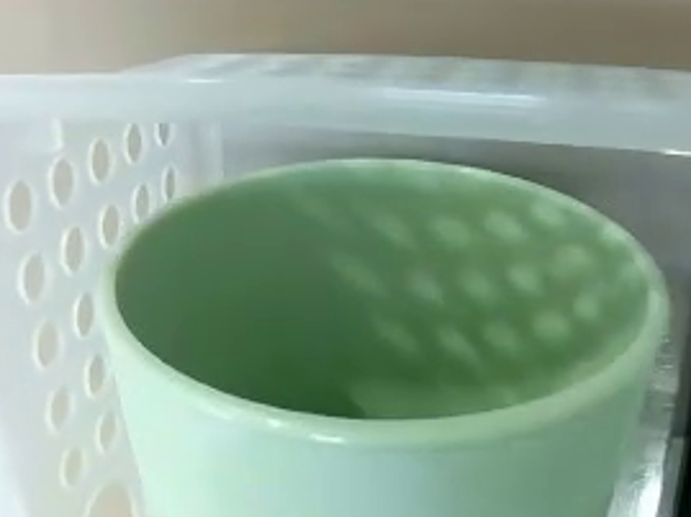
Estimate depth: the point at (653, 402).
About 19.3 cm.
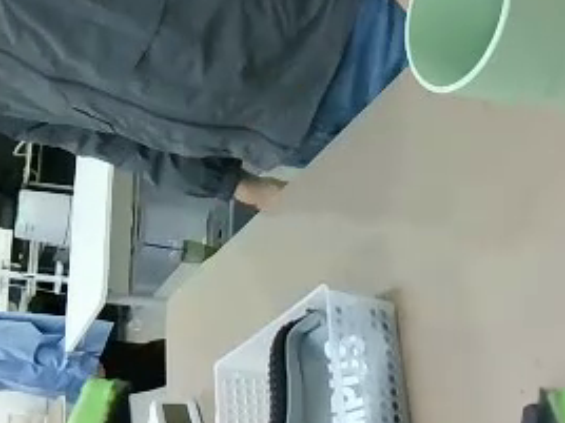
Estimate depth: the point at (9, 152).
About 640.9 cm.
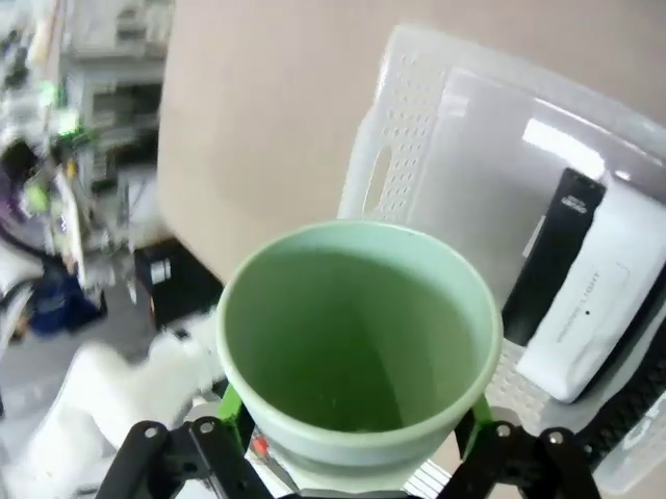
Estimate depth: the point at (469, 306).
About 10.9 cm.
